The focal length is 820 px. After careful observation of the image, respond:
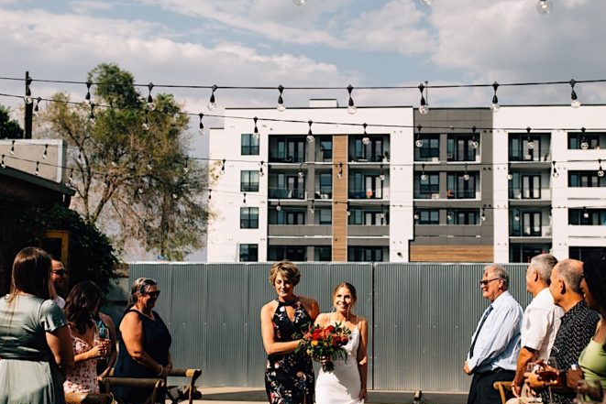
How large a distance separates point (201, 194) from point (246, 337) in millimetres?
24555

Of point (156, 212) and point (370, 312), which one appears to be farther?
point (156, 212)

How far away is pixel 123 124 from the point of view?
41531 millimetres

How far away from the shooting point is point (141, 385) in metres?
7.97

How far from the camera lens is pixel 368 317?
18288 millimetres

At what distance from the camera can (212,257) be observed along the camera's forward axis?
196 feet

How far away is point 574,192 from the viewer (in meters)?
54.9

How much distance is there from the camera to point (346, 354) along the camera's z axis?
25.6ft

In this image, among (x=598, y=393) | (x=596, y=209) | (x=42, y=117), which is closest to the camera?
(x=598, y=393)

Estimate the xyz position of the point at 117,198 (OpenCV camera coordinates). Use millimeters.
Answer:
(-8800, -165, 39575)

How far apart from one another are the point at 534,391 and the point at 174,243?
120ft

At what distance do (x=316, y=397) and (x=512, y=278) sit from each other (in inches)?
432

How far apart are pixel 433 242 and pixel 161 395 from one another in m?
49.4

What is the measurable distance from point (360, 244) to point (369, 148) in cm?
705

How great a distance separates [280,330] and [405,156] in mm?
48743

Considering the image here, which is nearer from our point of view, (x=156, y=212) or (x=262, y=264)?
(x=262, y=264)

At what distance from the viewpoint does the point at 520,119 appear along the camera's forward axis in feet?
176

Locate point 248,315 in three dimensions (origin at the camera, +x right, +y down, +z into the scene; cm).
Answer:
(-124, 261, 1881)

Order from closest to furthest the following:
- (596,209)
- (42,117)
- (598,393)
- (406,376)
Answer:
(598,393)
(406,376)
(42,117)
(596,209)

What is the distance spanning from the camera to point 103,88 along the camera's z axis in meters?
46.1

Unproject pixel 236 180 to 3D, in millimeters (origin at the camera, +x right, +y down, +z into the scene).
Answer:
(-4757, -1519, 59665)

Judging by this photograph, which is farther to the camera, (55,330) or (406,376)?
(406,376)

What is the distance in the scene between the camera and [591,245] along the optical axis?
181 feet
